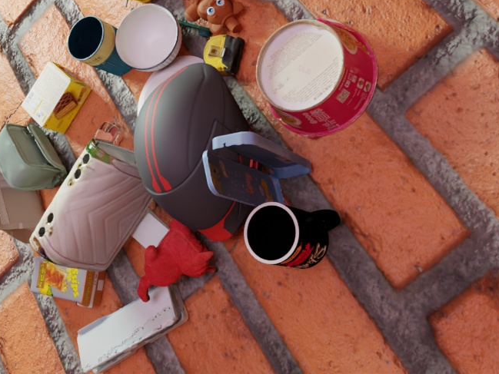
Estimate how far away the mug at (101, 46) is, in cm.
126.8
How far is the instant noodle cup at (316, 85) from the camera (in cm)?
102.8
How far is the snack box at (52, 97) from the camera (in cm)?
132.9
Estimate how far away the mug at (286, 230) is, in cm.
96.4
